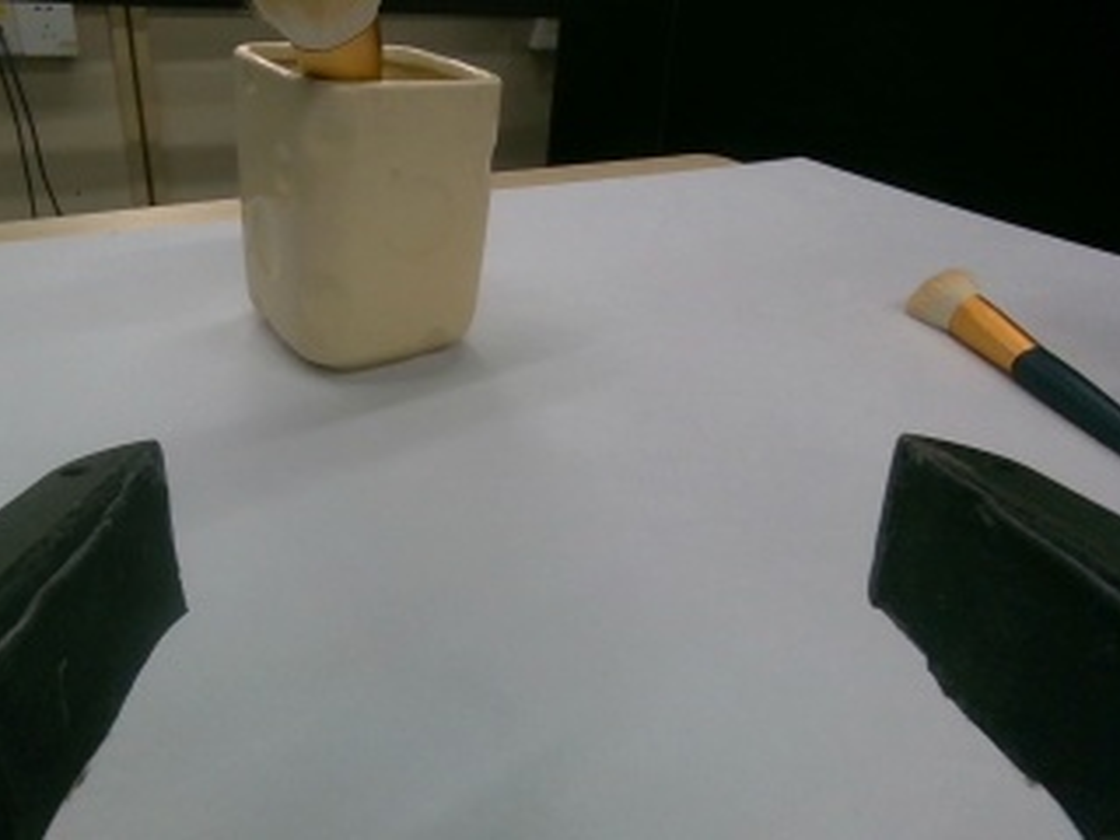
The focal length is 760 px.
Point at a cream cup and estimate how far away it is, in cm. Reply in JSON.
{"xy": [362, 201], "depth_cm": 26.1}
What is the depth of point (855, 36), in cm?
113.7
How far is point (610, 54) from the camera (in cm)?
140.6
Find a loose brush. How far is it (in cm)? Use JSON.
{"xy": [1044, 376], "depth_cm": 33.2}
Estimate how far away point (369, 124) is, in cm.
24.8
